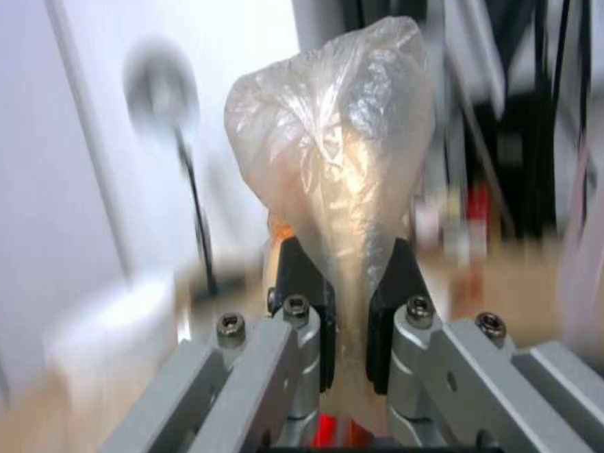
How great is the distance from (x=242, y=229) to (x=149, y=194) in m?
0.393

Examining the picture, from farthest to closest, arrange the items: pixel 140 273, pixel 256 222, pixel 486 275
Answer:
pixel 140 273 > pixel 256 222 > pixel 486 275

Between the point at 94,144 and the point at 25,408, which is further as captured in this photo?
the point at 94,144

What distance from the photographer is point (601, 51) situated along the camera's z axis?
1.728m

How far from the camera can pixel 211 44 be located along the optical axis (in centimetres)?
86.2

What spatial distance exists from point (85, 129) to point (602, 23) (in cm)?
249.1

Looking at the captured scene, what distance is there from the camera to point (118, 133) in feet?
3.738

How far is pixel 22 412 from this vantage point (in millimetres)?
656

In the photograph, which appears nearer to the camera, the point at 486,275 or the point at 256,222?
the point at 486,275

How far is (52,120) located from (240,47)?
2.483 ft

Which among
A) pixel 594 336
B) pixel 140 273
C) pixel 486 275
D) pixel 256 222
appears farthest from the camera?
pixel 140 273

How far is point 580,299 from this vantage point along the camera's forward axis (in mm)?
516

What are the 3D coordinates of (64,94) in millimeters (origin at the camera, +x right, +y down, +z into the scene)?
(-789, -329, 1109)

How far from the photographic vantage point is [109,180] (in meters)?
1.234

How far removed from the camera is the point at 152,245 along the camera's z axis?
122.0 cm

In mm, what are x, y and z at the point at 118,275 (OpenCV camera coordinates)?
(-687, 136, 1261)

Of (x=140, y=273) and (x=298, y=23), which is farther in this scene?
(x=140, y=273)

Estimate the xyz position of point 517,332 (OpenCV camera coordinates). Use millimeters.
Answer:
(327, 120, 491)

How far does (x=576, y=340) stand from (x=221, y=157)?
32.94 inches

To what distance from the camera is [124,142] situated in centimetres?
113.6

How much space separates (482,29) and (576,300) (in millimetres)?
721

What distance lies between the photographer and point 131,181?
1.176 m
